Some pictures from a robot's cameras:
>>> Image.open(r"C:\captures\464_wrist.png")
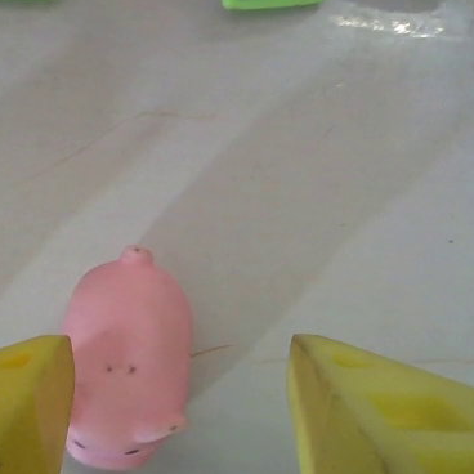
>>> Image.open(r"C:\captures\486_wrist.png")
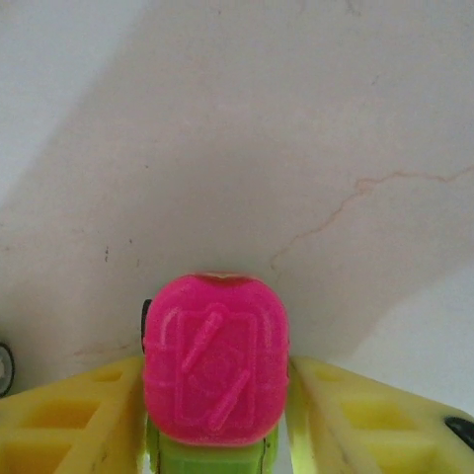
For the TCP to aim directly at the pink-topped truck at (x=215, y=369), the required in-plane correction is 0 centimeters to the left and 2 centimeters up.
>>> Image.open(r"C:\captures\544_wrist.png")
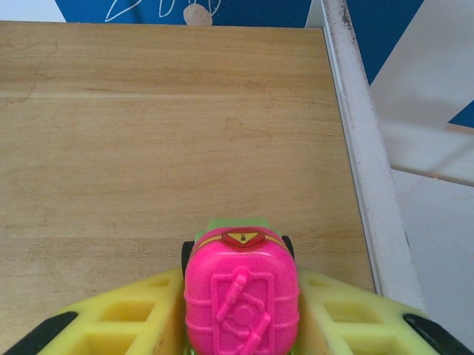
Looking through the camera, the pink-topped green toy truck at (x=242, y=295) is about 6 centimeters away.
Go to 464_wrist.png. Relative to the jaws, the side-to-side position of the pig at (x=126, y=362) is 1 centimeter to the left.
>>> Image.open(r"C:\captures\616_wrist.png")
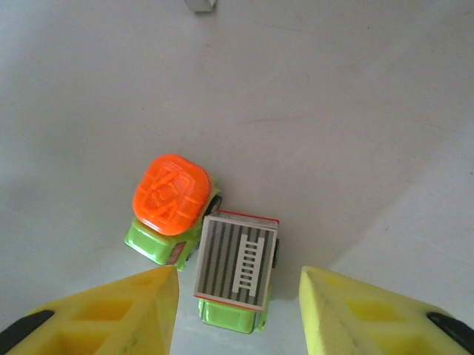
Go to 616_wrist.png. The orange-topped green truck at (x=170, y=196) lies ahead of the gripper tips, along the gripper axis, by 2 centimeters.
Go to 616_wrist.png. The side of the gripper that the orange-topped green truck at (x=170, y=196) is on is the left.
